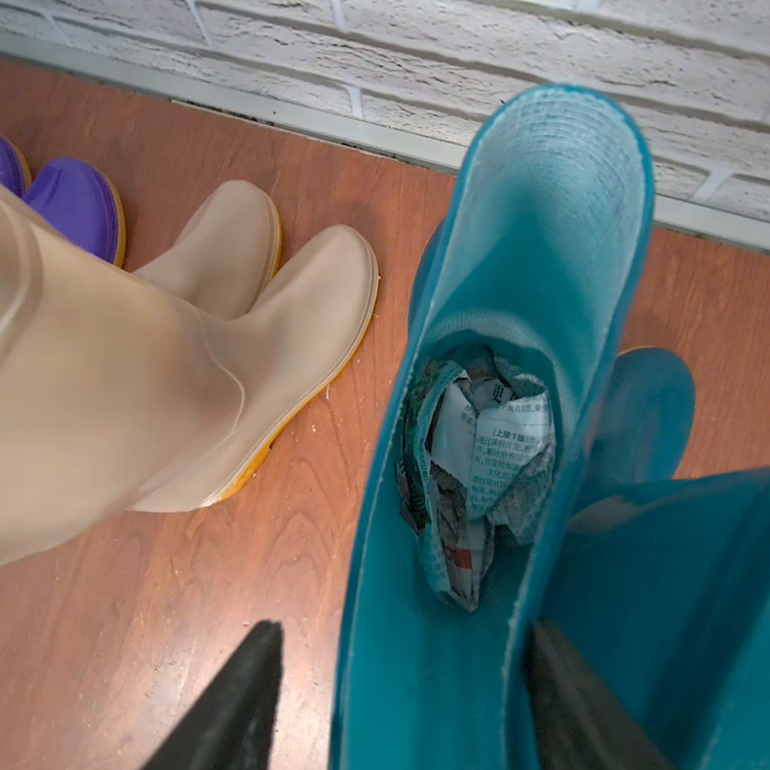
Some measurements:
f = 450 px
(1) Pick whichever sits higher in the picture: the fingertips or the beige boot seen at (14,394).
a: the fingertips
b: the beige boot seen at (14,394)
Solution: b
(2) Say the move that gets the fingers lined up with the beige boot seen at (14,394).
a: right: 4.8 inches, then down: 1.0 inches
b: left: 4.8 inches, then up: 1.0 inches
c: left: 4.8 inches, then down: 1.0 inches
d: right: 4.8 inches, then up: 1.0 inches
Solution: b
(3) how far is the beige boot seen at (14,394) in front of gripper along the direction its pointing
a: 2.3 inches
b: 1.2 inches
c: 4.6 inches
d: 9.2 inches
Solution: a
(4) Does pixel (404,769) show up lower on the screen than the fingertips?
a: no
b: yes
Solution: b
